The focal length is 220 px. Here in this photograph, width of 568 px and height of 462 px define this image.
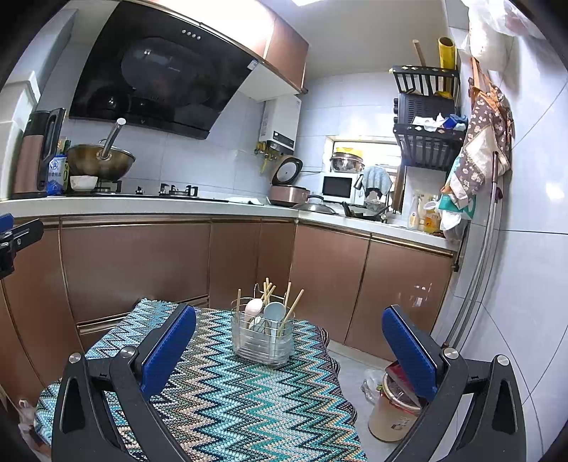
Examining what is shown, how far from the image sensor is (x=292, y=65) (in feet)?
3.710

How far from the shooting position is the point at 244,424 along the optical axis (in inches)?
10.75

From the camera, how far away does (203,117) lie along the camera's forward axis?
3.437 ft

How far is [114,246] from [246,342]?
476mm

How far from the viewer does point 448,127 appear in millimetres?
726

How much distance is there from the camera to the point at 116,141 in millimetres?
784

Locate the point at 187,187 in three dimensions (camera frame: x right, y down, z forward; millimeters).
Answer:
(-476, -255, 922)

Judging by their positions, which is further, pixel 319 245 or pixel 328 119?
pixel 328 119

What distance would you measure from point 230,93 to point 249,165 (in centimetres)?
65.0

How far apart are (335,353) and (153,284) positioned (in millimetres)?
1051

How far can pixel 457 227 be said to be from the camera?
26.84 inches

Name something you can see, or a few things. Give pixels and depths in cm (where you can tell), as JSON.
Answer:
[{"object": "wok", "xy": [101, 162]}, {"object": "white spoon", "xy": [253, 307], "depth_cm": 46.4}, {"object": "zigzag cloth", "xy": [227, 398], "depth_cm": 32.9}, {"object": "bin", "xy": [392, 412]}, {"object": "pale blue spoon", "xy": [274, 315], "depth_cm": 46.7}]

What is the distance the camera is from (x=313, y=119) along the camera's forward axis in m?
1.776

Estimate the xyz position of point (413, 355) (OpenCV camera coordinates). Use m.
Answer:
(0.057, 0.052, 0.079)

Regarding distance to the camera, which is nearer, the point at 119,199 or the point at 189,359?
the point at 189,359

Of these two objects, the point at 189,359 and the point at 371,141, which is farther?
the point at 371,141

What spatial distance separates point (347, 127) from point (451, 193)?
128.2cm

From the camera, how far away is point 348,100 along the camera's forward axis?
1582mm
